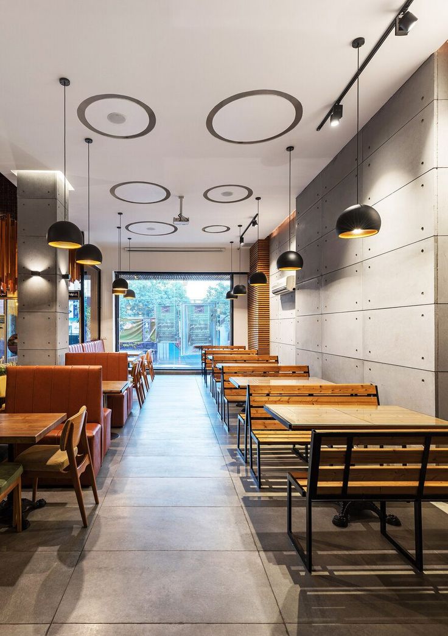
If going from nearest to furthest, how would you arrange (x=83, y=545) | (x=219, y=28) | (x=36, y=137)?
(x=83, y=545) < (x=219, y=28) < (x=36, y=137)

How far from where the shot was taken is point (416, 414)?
3139mm

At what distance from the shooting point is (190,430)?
572 centimetres

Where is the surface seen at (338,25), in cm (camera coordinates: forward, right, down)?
(323, 97, -249)

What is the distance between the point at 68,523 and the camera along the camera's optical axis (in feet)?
9.75

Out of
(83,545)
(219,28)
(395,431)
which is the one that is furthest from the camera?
(219,28)

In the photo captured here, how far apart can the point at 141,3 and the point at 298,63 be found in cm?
155

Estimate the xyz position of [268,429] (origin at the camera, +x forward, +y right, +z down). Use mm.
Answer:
(4008, 473, 1180)

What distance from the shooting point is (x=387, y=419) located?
2.92 meters

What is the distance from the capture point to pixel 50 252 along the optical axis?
623 cm

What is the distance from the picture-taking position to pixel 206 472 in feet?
13.2

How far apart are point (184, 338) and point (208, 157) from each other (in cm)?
840

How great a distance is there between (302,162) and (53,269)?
438cm

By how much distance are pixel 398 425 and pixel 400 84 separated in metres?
3.56

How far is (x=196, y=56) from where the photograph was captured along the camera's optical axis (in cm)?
359

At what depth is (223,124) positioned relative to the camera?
15.8ft

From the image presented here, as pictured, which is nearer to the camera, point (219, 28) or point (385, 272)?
point (219, 28)

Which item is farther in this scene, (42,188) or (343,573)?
(42,188)

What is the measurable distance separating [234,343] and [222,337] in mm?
577

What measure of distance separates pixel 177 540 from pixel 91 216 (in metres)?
8.12

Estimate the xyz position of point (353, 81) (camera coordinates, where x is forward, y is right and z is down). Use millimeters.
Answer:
(3910, 1334, -2444)

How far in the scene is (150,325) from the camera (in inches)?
524

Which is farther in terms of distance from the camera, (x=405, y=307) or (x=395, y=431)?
(x=405, y=307)
